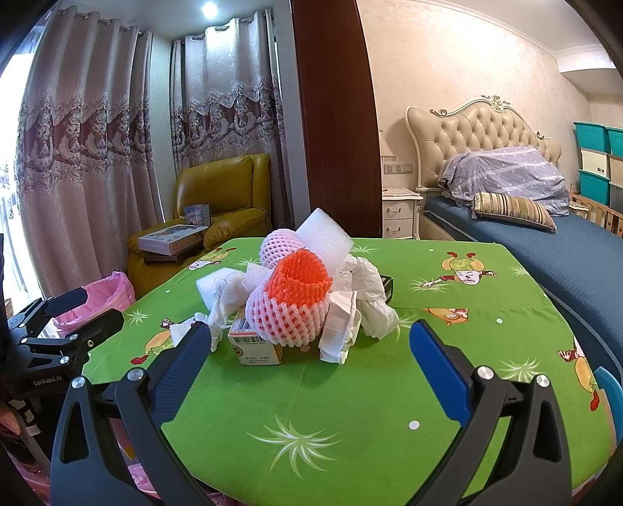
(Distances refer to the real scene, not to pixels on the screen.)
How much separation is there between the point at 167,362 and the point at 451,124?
88.76 inches

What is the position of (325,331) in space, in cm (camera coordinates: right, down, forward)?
(1.4, 7.6, 23.4)

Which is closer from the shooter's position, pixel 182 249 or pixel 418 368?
pixel 418 368

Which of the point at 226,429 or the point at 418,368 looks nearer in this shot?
the point at 226,429

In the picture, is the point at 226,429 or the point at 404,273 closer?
the point at 226,429

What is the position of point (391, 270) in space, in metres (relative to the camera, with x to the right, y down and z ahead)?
(0.153, 0.028, 0.441)

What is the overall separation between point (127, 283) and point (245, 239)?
38.1cm

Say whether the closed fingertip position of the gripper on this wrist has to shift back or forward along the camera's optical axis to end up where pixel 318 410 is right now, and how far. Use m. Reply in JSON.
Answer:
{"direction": "forward", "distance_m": 0.071}

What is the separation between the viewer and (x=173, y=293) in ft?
1.468

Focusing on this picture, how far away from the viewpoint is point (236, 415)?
0.196 meters

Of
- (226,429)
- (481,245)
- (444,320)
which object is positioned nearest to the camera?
(226,429)

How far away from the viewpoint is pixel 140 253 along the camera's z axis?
123.2cm

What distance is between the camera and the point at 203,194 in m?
1.666

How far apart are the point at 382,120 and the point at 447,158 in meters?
0.638

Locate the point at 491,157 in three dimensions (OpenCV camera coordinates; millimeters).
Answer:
(1301, -718, 1269)

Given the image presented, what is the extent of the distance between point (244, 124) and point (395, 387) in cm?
207.5

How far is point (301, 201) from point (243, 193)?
431mm

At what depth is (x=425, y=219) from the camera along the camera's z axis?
174.8 cm

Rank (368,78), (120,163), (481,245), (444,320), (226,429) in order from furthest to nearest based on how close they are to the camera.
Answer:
(120,163), (368,78), (481,245), (444,320), (226,429)

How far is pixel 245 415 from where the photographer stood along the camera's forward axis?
19.7cm

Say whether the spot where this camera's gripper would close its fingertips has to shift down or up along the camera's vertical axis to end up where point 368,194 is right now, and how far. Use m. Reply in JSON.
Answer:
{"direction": "up", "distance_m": 0.264}

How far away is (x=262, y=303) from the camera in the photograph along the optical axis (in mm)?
221

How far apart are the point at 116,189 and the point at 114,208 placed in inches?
5.29

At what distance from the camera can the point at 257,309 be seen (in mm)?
227

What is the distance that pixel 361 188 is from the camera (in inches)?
33.40

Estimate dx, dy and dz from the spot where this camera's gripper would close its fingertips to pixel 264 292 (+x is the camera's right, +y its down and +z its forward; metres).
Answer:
(-0.044, -0.003, 0.090)

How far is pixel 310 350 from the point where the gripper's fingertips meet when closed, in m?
0.170
